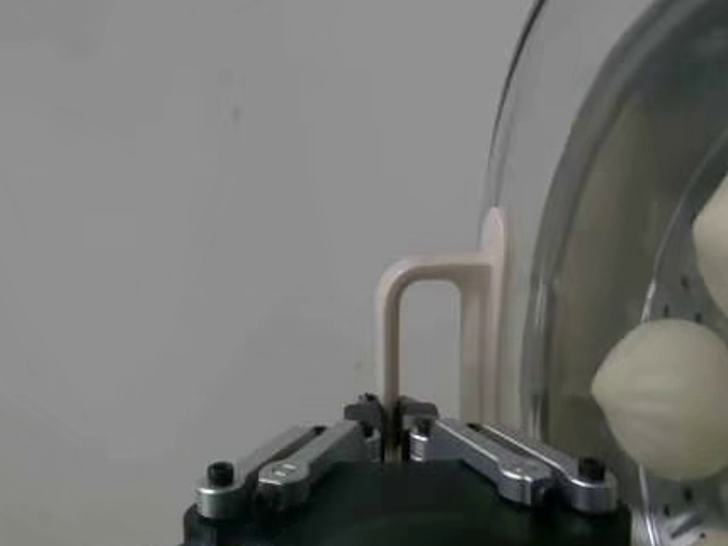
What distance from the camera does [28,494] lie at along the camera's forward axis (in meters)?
0.548

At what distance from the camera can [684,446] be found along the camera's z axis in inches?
9.72

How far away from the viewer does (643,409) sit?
257 millimetres

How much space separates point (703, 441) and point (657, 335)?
1.97 inches

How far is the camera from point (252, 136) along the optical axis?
52.9cm

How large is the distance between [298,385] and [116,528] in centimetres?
23.4

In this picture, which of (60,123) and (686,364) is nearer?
(686,364)

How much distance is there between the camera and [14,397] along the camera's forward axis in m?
0.543

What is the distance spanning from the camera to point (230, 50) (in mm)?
526

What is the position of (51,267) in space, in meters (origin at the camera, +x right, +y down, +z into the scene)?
(-0.303, -0.005, 0.536)

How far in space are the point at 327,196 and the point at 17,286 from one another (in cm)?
31.4

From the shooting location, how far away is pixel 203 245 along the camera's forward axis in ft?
1.752

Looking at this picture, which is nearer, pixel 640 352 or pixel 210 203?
pixel 640 352

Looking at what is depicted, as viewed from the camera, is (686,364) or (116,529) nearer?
(686,364)

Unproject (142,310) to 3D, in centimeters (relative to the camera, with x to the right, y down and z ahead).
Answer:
(-21.5, 3.6, 53.7)

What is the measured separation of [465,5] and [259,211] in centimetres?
27.4

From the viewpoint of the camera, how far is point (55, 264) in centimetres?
53.6

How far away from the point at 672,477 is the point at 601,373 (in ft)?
0.185

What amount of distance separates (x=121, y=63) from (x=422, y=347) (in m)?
0.394

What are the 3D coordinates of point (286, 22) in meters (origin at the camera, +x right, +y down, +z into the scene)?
(-0.073, -0.235, 0.525)

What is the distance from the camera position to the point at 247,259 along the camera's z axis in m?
0.534
